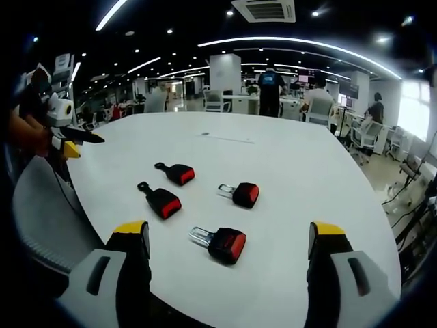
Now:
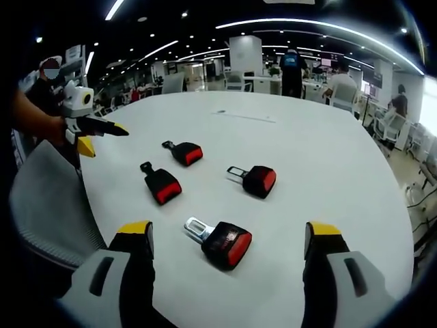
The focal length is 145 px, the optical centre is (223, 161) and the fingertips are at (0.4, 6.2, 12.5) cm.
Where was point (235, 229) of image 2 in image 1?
[233, 232]
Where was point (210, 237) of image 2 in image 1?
[213, 240]
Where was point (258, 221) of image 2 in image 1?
[249, 226]
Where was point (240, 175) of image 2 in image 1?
[229, 191]
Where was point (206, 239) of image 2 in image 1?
[210, 242]
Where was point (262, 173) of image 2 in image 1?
[248, 189]
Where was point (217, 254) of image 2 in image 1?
[221, 252]
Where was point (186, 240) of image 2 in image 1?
[192, 246]
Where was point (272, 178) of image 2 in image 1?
[256, 192]
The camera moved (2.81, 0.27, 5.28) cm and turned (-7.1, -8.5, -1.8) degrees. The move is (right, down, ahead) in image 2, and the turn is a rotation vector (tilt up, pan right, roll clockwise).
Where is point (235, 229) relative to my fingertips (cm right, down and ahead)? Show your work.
Same point in image 1: (233, 232)
Lens distortion: small
Corrected for the turn = (233, 232) rotated by (7.1, 8.5, 1.8) degrees = (252, 213)
Shift in x = 252 - 235 = 17 px
Pixels from centre = 252 - 223 = 29 px
Depth = (focal length * move right - pixels from centre * move ahead) / shift = (145 * 2.81 - 29 * 5.28) / 17 = (407.45 - 153.12) / 17 = 254.33 / 17 = 15.0 cm
Right of the camera: about 1.3 cm
Down from the camera: about 7.8 cm
Offset = (right, down, depth) - fingertips = (1.3, 7.8, 15.0) - (0.4, 6.2, 12.5) = (0.9, 1.6, 2.5) cm
Would the fingertips close on that exact spot? no
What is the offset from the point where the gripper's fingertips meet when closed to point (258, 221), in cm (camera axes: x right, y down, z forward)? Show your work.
Same point in image 1: (249, 226)
Lens distortion: too large to triangulate
Depth by eye: about 19.7 cm
Right of the camera: about 5.2 cm
Down from the camera: about 8.9 cm
Offset = (right, down, depth) - fingertips = (5.2, 8.9, 19.7) - (0.4, 6.2, 12.5) = (4.8, 2.7, 7.2) cm
Would the fingertips close on that exact spot? no
